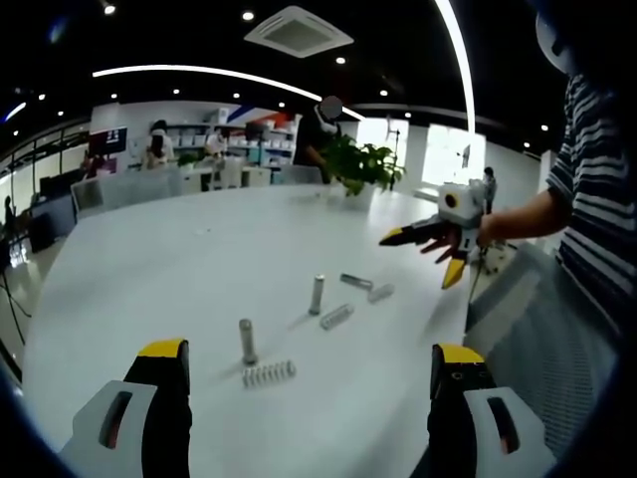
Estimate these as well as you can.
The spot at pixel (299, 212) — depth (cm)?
76.0 cm
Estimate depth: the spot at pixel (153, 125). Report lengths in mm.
1622 mm
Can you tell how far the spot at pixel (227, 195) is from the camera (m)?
0.954 m
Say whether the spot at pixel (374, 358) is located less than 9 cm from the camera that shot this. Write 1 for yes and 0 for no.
0
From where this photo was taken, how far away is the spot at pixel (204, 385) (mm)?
149 mm
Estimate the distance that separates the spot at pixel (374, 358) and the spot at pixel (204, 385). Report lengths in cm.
18.3 cm
